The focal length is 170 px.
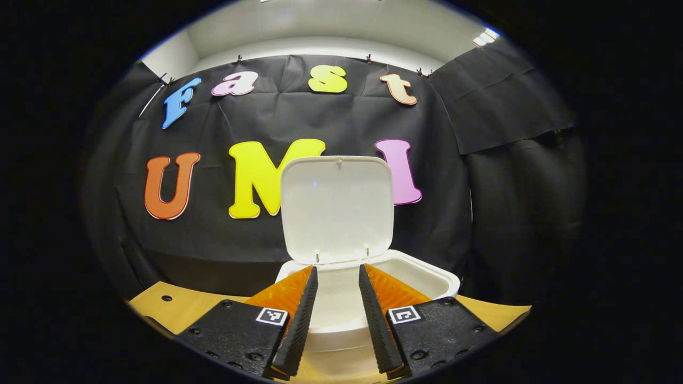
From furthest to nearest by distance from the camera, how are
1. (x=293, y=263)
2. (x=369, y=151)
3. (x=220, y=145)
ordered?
(x=369, y=151) → (x=220, y=145) → (x=293, y=263)

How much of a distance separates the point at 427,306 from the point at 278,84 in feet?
2.865

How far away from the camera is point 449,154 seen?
2.227 ft

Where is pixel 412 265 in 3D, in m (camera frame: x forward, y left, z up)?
(0.210, -0.106, -0.114)

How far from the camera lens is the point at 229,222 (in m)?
0.449

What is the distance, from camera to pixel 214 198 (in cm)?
45.0

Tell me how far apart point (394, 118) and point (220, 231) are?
2.827 feet

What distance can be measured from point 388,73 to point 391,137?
1.629 feet

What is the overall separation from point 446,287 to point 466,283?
0.744m

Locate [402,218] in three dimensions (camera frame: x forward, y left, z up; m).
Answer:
(0.622, -0.248, -0.102)

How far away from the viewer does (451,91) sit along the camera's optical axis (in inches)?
25.46

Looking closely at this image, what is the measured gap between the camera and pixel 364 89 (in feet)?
2.199

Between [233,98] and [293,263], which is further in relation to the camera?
[233,98]

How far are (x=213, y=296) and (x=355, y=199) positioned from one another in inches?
23.28

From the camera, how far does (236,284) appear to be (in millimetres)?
400

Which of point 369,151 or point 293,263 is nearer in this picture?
point 293,263

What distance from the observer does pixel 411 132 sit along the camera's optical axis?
67.7cm

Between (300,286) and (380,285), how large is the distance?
2.35 inches

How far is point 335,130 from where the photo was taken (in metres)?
0.615

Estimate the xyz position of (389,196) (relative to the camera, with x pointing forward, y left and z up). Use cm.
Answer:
(28.1, -8.7, -0.2)

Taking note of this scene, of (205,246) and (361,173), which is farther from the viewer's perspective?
(205,246)

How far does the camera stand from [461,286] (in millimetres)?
554

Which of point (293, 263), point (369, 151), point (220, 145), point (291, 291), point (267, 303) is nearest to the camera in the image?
point (267, 303)
